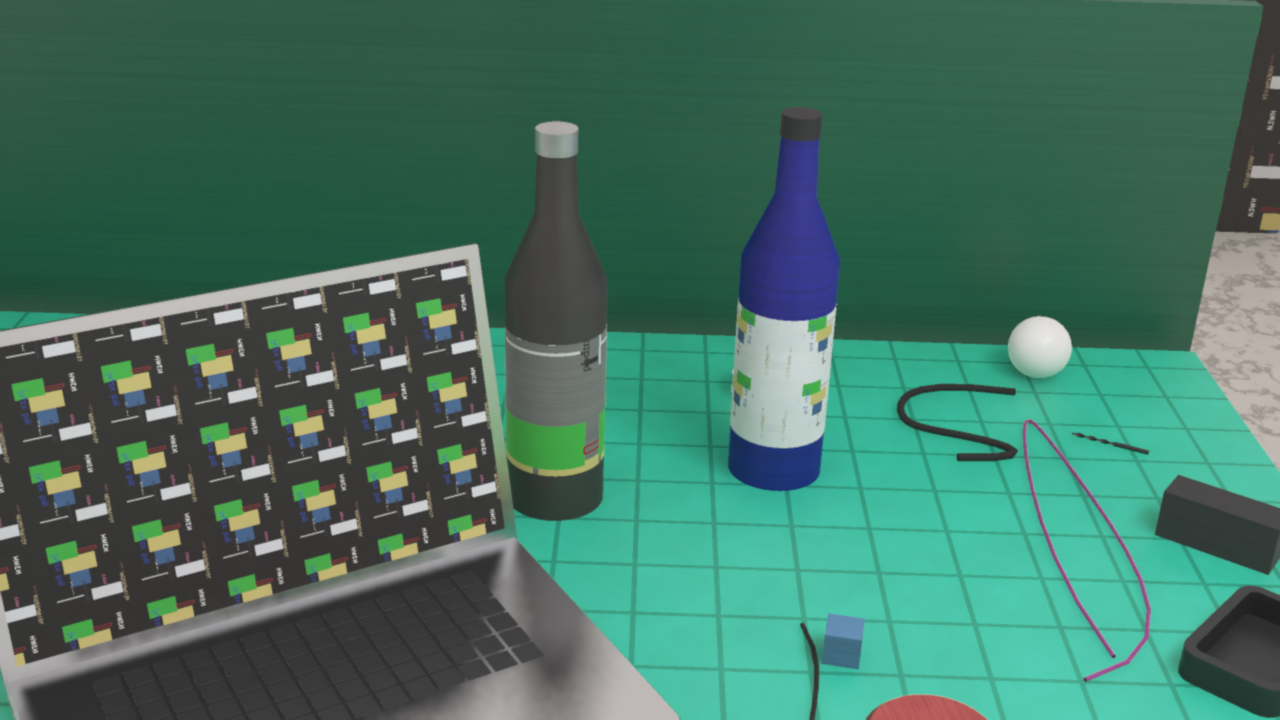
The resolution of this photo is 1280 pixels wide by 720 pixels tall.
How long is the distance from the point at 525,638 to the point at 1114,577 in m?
0.44

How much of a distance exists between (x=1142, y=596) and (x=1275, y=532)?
112 millimetres

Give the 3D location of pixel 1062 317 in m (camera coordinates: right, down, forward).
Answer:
(0.418, -0.042, 1.498)

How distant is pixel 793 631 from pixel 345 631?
30.4 cm

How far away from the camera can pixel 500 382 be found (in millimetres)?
1366

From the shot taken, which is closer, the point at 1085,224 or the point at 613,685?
the point at 613,685

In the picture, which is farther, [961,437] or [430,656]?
[961,437]

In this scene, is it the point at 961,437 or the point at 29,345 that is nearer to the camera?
the point at 29,345

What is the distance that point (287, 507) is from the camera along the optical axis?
102.8 centimetres

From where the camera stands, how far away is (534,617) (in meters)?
1.03

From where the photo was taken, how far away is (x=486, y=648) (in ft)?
3.27

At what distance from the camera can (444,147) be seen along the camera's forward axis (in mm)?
1431

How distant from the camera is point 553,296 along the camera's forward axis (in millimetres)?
1079

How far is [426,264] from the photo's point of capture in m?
1.05

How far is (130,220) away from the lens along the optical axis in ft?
4.82

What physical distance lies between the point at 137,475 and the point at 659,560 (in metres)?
0.38

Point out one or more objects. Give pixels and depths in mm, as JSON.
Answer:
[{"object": "tray", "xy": [1238, 652], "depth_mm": 1033}]

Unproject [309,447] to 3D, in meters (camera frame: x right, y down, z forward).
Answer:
(-0.225, 0.060, 1.030)
